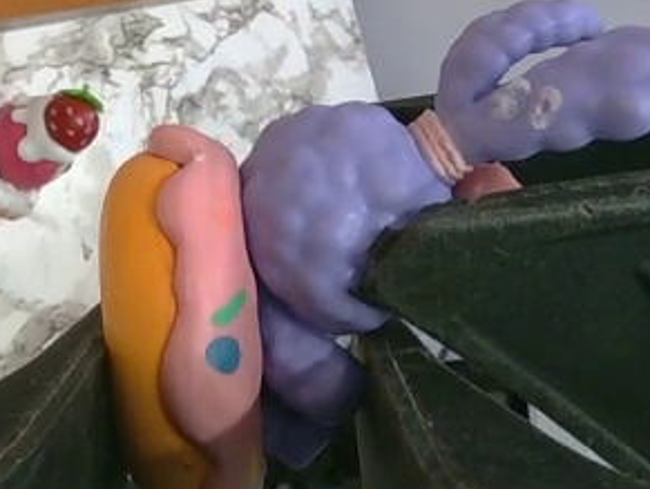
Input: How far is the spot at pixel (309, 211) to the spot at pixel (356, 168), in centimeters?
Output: 0.9 cm
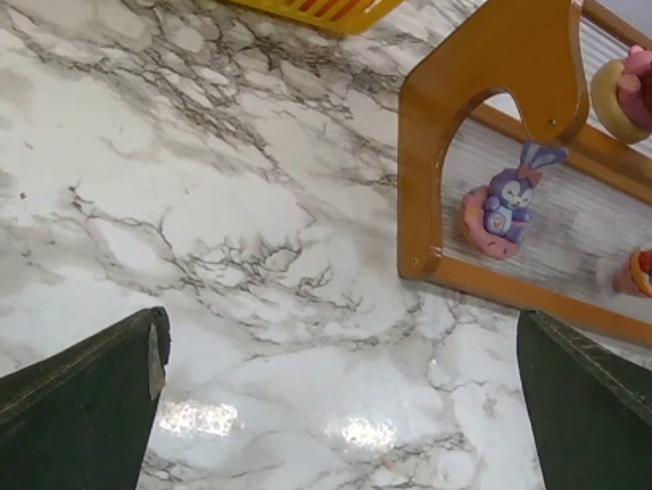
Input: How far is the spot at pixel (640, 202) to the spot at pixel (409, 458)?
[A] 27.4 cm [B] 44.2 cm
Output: [B] 44.2 cm
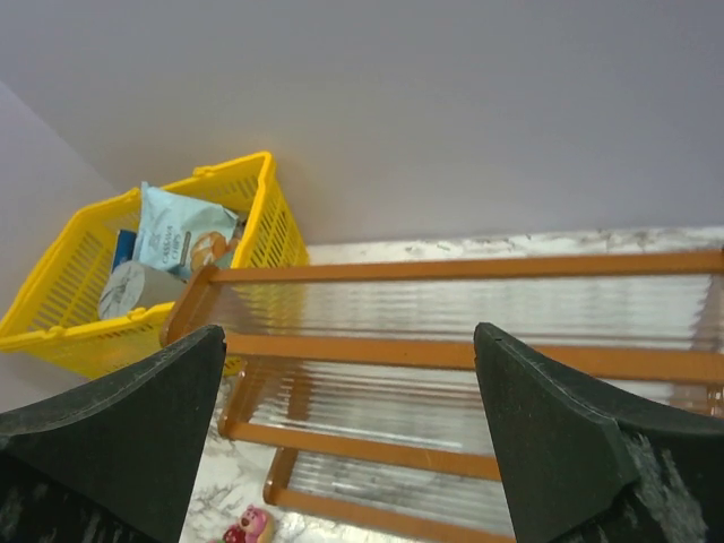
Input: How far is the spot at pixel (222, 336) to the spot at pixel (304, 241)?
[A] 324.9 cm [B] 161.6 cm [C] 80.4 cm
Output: [C] 80.4 cm
